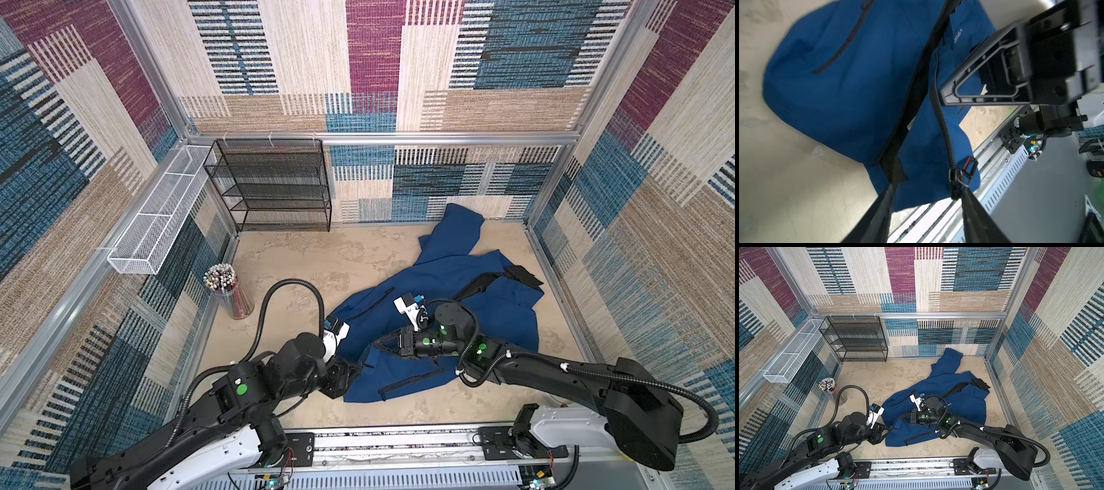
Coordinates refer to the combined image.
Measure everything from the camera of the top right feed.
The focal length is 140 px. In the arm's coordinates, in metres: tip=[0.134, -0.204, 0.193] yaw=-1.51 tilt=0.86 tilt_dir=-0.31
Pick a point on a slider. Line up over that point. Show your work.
Slider: pixel (956, 180)
Going straight down, the gripper lands at: (886, 177)
Error right in the image ≈ 0.019 m
Error up in the image ≈ 0.010 m (measured in the arm's xy plane; from this camera angle, the point appears below the landing spot)
Image right, in the arm's axes = (cos(yaw), sin(yaw)) = (cos(-1.51), sin(-1.51)) = (0.061, -0.998)
Image up, in the arm's axes = (-sin(yaw), cos(yaw)) = (0.998, 0.061)
Move = error right × image right + error up × image up = 0.019 × (0.061, -0.998) + 0.010 × (0.998, 0.061) = (0.011, -0.018) m
Target = tip + move = (0.134, -0.204) + (0.011, -0.018) = (0.145, -0.222) m
Length of the move = √(0.011² + (-0.018)²) = 0.021 m
Lined up before moving (within 0.02 m)? 0.021 ≥ 0.02, so no
